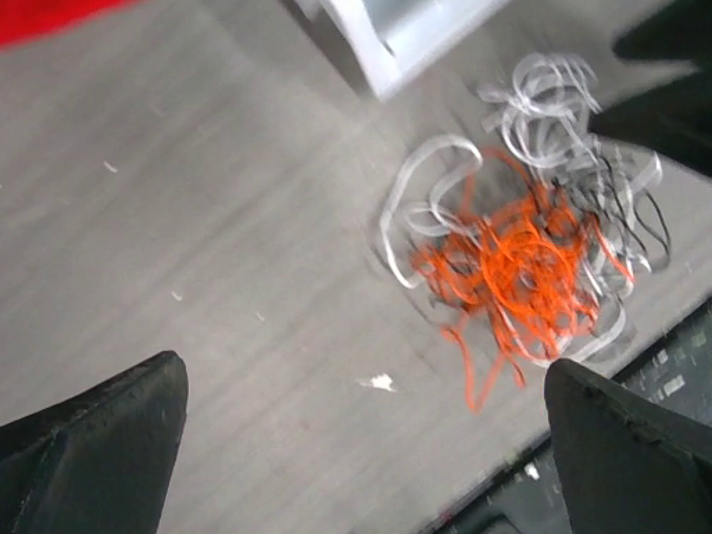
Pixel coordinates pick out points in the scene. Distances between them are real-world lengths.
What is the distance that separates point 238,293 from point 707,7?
0.252 meters

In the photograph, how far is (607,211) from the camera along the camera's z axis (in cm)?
35.1

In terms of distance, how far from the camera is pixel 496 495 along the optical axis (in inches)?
15.31

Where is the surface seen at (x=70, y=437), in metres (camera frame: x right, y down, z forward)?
(-0.043, 0.026, 0.091)

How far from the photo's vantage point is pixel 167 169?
308 millimetres

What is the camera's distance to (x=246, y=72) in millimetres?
303

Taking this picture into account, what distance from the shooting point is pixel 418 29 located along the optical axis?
271 millimetres

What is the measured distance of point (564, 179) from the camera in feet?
1.115

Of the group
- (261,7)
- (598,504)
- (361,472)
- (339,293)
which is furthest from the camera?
(361,472)

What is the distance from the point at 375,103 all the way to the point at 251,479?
9.03 inches

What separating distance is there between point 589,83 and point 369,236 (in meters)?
0.148

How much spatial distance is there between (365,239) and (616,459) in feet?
0.790

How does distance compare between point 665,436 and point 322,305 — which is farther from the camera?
point 322,305

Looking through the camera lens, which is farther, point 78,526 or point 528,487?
point 528,487

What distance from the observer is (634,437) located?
3.67 inches

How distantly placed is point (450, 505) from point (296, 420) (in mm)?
122

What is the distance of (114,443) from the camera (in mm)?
106

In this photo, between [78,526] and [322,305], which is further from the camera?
[322,305]

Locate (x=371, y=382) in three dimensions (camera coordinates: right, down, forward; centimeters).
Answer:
(0.9, 6.9, 35.5)

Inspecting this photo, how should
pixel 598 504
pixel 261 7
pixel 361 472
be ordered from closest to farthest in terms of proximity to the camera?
pixel 598 504
pixel 261 7
pixel 361 472

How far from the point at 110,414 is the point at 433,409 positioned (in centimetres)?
28.4

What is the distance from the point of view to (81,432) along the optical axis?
95 millimetres

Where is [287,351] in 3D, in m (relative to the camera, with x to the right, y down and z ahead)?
(-0.039, 0.048, 0.342)
